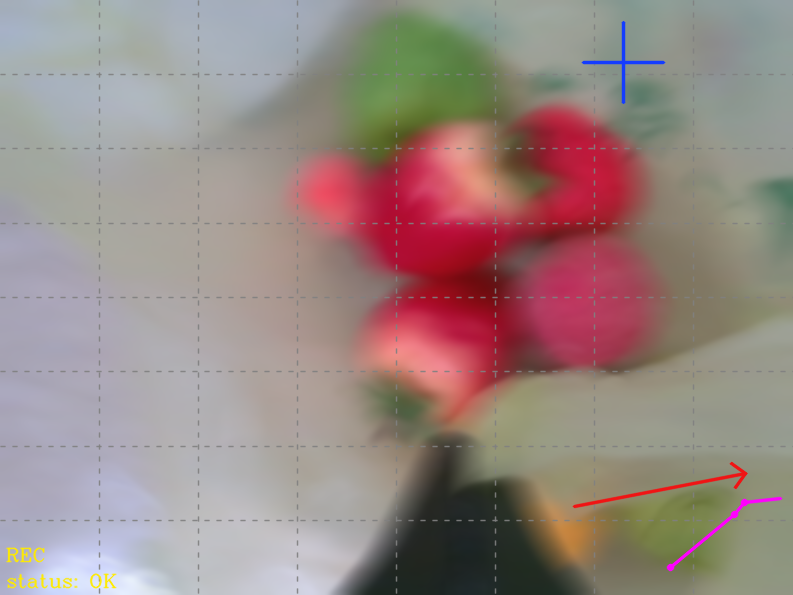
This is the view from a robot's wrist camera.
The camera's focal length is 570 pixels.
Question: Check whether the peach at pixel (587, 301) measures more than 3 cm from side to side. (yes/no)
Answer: Yes

